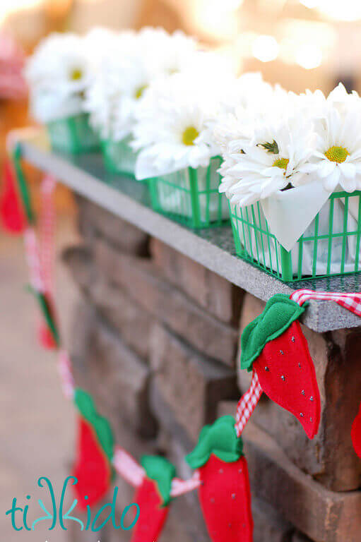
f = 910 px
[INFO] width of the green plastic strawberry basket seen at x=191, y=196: 3.5 inches.
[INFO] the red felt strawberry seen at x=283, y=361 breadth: 2.5 inches.
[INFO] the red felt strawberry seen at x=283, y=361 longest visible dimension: 5.2 inches.
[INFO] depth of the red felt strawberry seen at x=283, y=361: 33.6 inches.
